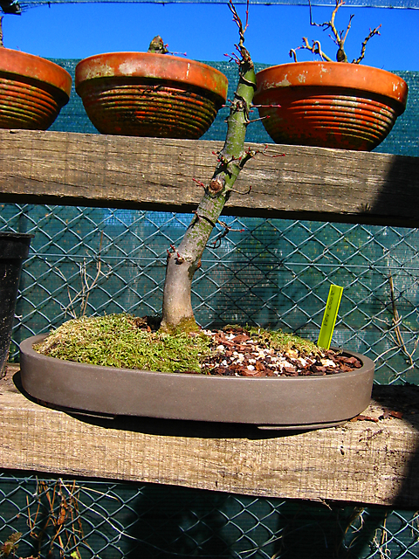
From this vantage point, how far off is the orange clay pot @ (329, 103) (meters)? Digits only.

0.909

From this vantage point, how far off is the oval bonsai pot @ (198, 392) (meters)? Digits only.

0.717

From this vantage point, how far off is the surface at (351, 174) (meters)? Digits only.

0.891

From this vantage point, how far off is the surface at (238, 454) (meters)? Digits only.

0.762

From this vantage point, how far off is the surface at (47, 375) (meters)? Digits only.

0.769

From this vantage point, how far off is the surface at (269, 419) (meters)? Digits only.

0.724

What's the as-the-crow-flies distance from the oval bonsai pot @ (198, 392) to the orange clay pot @ (329, 103) (meters)? Digits only.

0.479

